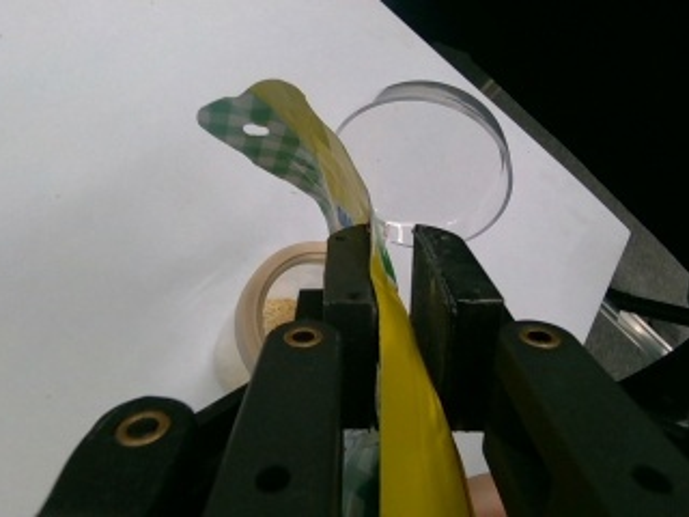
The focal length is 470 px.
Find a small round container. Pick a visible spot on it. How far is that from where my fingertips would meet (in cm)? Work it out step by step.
Where the fingertips would meet: at (386, 267), depth ≈ 11.2 cm
Small round container: at (423, 138), depth ≈ 19.3 cm
Ahead = object depth − fingertip depth = 19.3 − 11.2 = 8.1 cm
Right of the fingertips ≈ 2.3 cm
Down from the fingertips ≈ -5.2 cm
Straight-line distance = √(ahead² + right² + down²) = √(8.1² + 2.3² + (-5.2)²) = 9.9 cm
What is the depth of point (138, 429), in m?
0.061
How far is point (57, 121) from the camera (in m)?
0.302
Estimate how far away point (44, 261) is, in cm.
26.8
